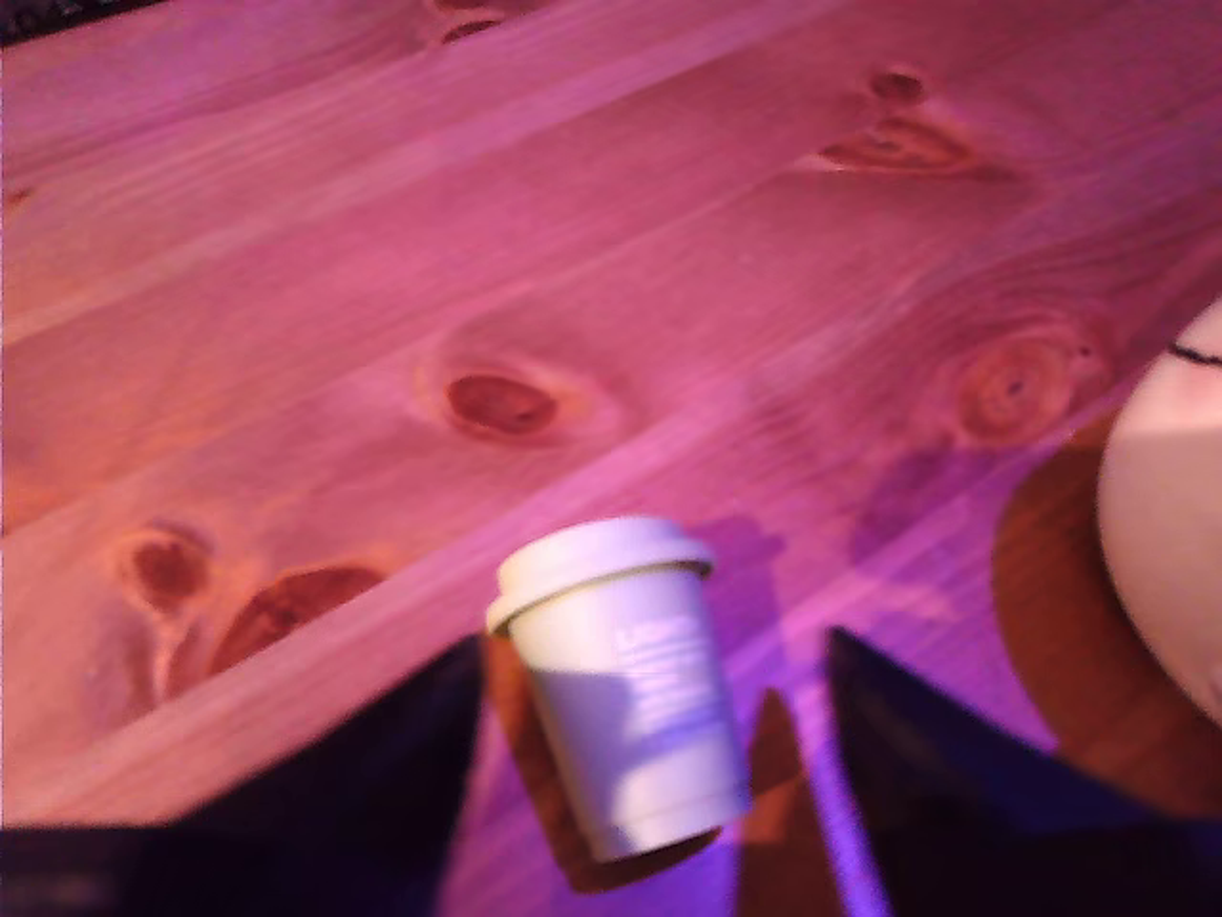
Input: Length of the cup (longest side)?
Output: 4.2 cm
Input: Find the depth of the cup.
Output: 11.7 cm
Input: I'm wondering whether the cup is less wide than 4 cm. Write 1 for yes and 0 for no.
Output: 1
